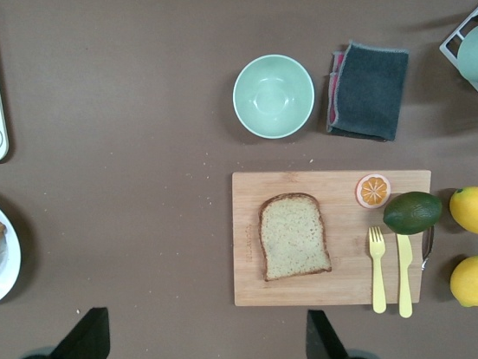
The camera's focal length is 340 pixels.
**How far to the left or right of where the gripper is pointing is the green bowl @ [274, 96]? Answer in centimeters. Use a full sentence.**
To be in line with the green bowl @ [274, 96], the fingertips should slide 7.9 centimeters to the right.

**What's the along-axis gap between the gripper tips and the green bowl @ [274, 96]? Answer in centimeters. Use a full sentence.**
Along where the gripper points, the separation between its tips and the green bowl @ [274, 96] is 38.9 centimeters.

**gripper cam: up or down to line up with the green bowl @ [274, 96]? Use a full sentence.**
To point right at the green bowl @ [274, 96], the image-frame shift for the gripper is up.

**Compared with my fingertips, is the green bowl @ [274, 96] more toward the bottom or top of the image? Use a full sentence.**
The green bowl @ [274, 96] is nearer the top of the image than the fingertips.

